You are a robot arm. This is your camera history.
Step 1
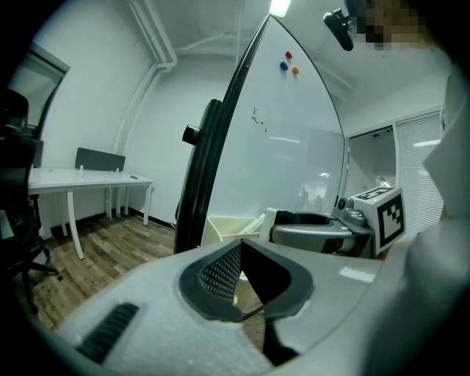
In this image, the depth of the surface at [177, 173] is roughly 61.1 inches.
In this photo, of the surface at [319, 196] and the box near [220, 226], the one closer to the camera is the box near [220, 226].
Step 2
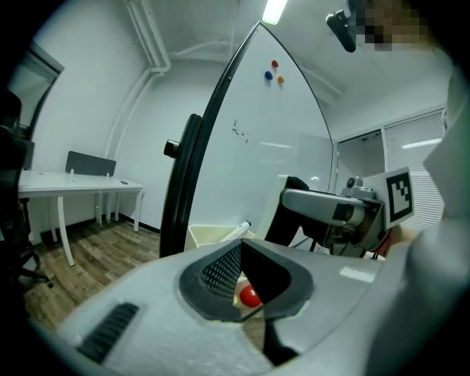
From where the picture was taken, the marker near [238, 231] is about 8.0 inches away.
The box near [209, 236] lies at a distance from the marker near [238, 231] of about 2.2 inches.
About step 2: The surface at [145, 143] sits 55.4 inches from the camera.
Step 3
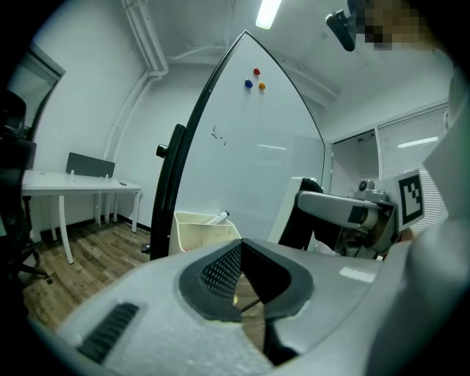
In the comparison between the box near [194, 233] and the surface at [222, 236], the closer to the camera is the box near [194, 233].
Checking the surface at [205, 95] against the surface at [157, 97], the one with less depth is the surface at [205, 95].
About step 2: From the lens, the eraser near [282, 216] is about 5.5 inches away.
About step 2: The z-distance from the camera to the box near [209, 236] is 7.3 inches.
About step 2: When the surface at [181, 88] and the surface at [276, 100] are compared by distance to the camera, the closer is the surface at [276, 100].
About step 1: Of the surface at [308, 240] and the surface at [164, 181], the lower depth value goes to the surface at [308, 240].
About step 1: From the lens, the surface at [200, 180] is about 5.5 inches away.
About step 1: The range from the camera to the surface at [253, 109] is 7.0 inches.
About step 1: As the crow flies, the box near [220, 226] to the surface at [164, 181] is 69.2 inches.
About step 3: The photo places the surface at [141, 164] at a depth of 56.5 inches.
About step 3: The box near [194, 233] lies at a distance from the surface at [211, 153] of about 6.7 inches.
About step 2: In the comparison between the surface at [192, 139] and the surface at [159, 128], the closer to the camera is the surface at [192, 139].
